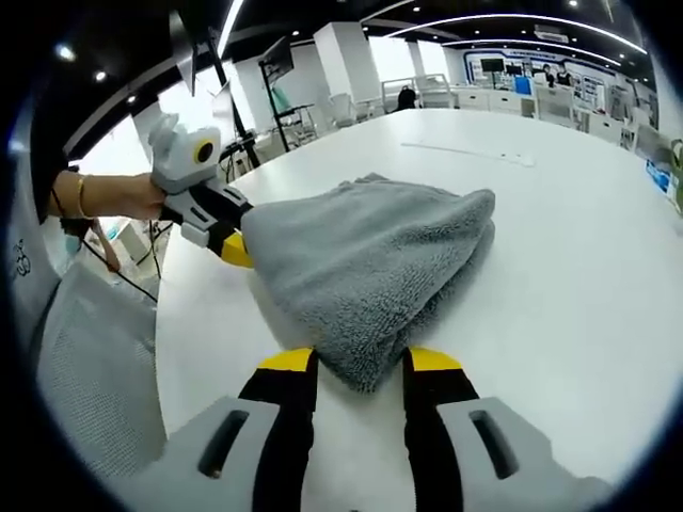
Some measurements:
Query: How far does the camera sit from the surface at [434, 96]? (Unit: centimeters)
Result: 221 cm
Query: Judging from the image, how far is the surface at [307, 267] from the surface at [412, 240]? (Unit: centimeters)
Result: 7 cm
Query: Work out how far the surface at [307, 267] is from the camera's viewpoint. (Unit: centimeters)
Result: 15 cm
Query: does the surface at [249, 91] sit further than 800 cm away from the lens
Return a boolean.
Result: false
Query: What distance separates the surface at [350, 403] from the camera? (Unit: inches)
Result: 4 in
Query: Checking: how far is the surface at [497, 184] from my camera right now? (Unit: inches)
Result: 10 in
